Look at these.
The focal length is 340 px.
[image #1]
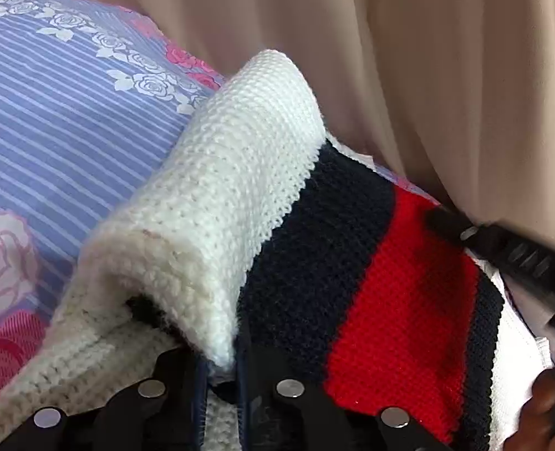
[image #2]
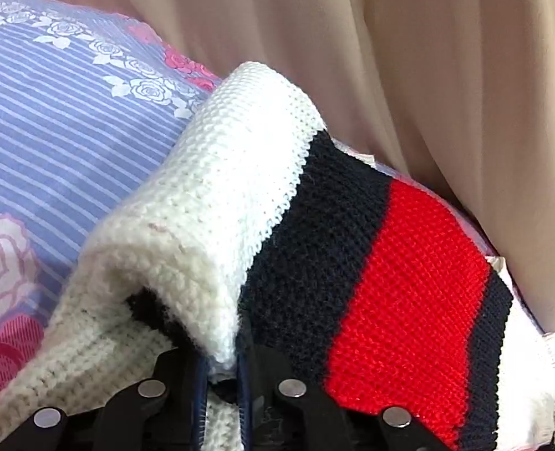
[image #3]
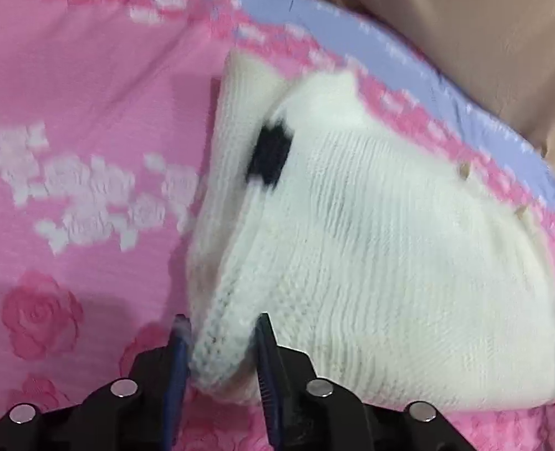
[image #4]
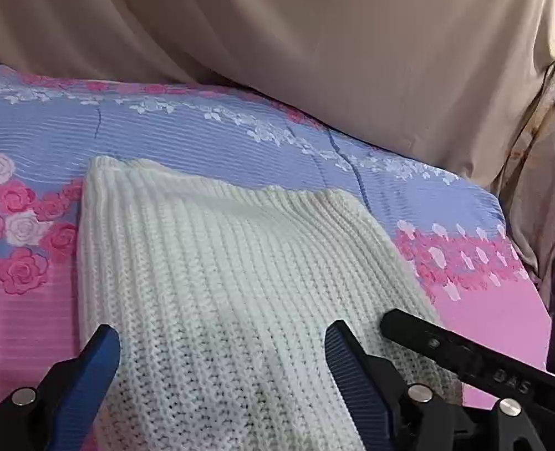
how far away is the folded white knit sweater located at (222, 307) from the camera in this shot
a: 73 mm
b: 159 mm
b
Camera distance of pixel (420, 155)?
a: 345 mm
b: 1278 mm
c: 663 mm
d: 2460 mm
c
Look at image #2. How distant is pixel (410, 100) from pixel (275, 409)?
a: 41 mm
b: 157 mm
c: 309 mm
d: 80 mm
c
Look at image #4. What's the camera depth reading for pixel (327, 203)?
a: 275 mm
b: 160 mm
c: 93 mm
a
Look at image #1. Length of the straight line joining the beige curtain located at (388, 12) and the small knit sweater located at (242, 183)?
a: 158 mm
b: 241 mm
b
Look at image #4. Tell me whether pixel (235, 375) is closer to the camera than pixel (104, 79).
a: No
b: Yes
b
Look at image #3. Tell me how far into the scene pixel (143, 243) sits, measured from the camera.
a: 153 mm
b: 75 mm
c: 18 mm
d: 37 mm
a
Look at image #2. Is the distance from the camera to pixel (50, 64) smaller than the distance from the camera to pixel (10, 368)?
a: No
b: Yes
a
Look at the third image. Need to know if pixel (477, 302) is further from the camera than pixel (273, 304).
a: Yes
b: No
a
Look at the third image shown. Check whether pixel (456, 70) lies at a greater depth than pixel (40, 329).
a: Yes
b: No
a
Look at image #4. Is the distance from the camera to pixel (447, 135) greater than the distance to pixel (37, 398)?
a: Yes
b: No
a
